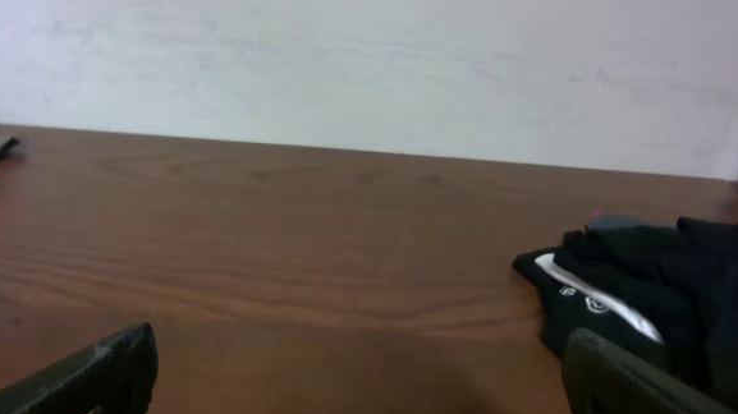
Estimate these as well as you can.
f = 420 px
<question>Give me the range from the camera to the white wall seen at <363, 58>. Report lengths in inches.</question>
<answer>21.1 in</answer>
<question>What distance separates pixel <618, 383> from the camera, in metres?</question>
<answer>0.077 m</answer>
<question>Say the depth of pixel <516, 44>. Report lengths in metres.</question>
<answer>0.522 m</answer>
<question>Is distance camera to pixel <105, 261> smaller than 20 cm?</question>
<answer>no</answer>
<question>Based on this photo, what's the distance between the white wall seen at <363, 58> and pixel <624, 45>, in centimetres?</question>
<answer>32.5 cm</answer>
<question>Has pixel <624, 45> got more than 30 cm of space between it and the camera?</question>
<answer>yes</answer>
